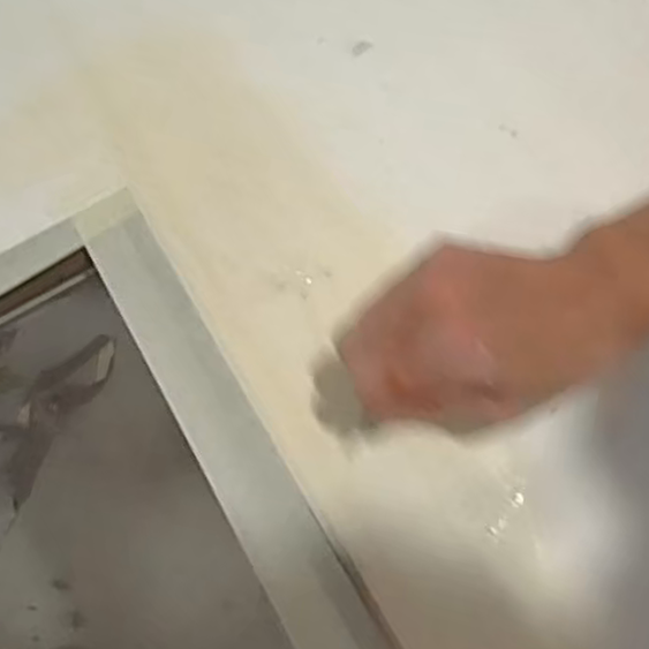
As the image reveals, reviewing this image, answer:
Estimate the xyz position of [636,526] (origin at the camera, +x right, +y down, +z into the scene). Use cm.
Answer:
(14.0, 8.9, 36.8)

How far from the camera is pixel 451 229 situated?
16.11 inches

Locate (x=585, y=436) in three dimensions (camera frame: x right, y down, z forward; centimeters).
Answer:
(11.9, 5.0, 37.2)

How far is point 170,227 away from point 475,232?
0.161 m

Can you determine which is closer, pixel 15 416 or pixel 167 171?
pixel 167 171

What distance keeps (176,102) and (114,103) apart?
38 mm

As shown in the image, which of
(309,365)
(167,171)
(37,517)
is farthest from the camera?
(37,517)

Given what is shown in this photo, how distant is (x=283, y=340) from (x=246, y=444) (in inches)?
2.16

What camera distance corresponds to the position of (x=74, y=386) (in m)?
1.248

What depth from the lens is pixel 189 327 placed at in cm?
39.7

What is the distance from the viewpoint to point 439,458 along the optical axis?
374 mm

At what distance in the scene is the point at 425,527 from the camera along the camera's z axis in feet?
1.192

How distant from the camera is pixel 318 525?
1.183 feet

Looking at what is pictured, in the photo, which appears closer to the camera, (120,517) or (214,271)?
(214,271)

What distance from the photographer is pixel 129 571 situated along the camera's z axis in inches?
48.17

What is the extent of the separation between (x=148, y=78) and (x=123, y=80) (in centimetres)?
1.5

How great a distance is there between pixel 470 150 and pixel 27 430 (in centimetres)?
105.3

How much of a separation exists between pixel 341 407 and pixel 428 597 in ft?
0.299

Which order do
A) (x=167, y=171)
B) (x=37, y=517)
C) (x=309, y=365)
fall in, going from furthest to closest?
(x=37, y=517)
(x=167, y=171)
(x=309, y=365)

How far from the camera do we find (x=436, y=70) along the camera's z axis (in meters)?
0.450

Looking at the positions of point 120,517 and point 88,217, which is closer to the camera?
point 88,217

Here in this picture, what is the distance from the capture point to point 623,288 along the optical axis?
1.090 ft

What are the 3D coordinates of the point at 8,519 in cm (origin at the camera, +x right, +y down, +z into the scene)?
(-49.0, 29.6, 123.4)
